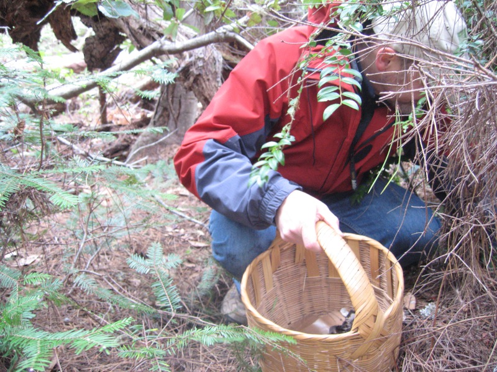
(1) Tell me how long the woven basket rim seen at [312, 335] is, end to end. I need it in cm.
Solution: 33.9
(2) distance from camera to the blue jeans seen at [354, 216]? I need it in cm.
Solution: 173.3
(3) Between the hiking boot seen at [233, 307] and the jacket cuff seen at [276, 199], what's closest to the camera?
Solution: jacket cuff
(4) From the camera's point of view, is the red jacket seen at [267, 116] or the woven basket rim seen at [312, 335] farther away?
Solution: red jacket
